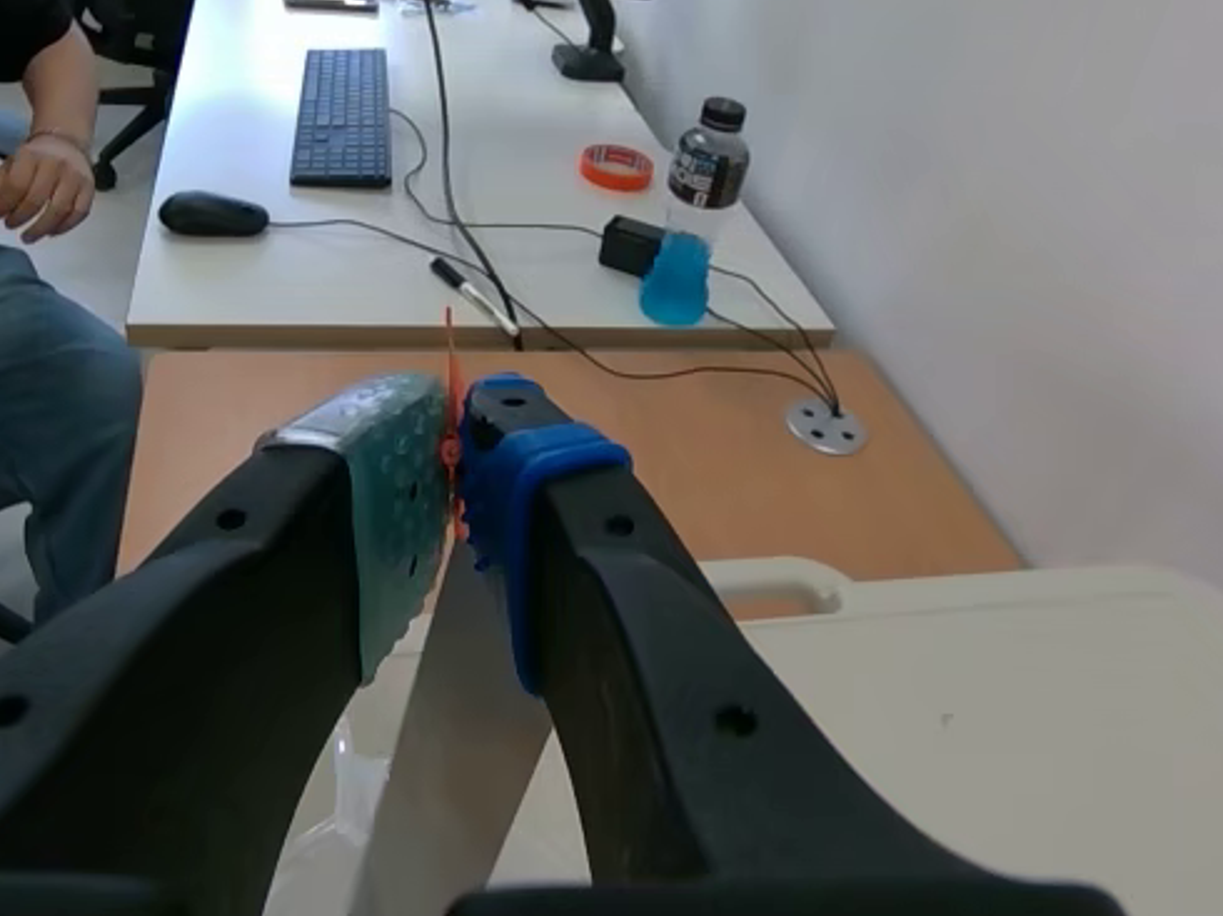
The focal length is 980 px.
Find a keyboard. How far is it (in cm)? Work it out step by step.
Pixel: (340, 111)
Edge pixels: (298, 118), (388, 118)
Apparent size = 388 − 298 = 90 px
True size ≈ 11.0 cm
Depth = focal length × true size ÷ apparent size = 980 × 11.0 ÷ 90 = 119.8 cm
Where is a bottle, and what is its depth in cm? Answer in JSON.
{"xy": [707, 158], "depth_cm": 87.3}
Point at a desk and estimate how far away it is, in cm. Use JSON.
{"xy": [288, 283], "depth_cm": 94.1}
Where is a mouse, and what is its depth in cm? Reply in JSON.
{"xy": [213, 210], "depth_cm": 97.8}
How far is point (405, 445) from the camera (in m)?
0.116
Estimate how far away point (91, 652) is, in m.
0.069
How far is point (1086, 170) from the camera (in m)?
0.734
